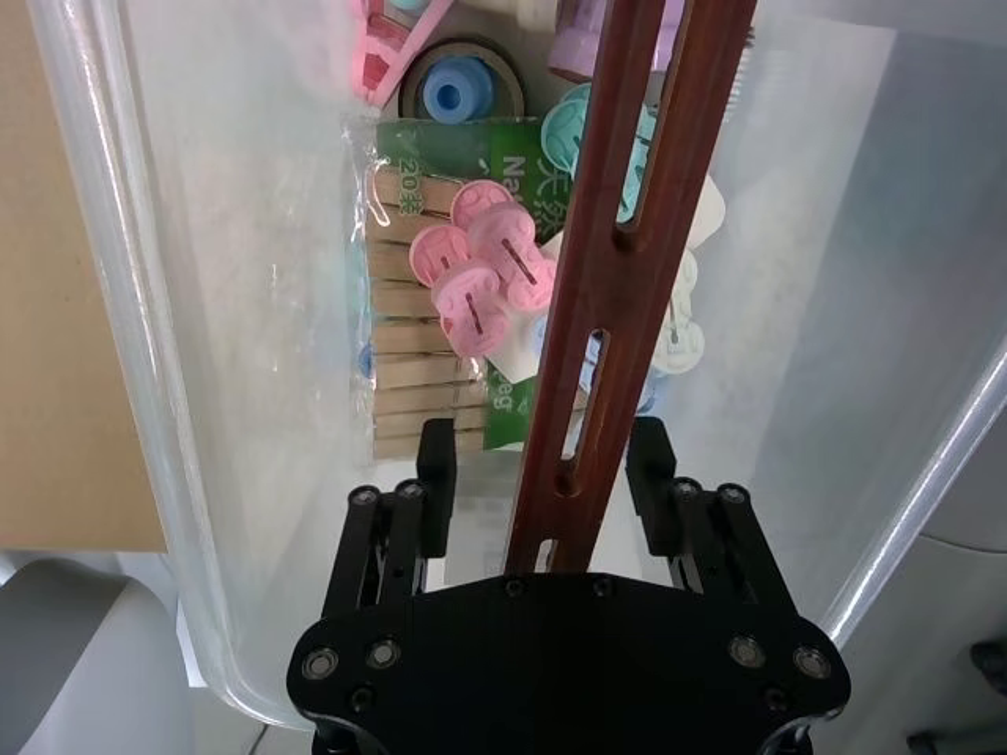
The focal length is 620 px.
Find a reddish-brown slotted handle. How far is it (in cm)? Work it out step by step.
Pixel: (617, 274)
Edges: (559, 268), (669, 295)
Span in the image = √((669 − 559)² + (295 − 268)²) = 113 px
True span ≈ 2.1 cm
Distance from the camera = focal length × true span / span in the image = 620 × 2.1 / 113 = 11.5 cm
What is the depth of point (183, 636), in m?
0.58
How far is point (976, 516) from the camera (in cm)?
112.2
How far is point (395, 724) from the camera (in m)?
0.10
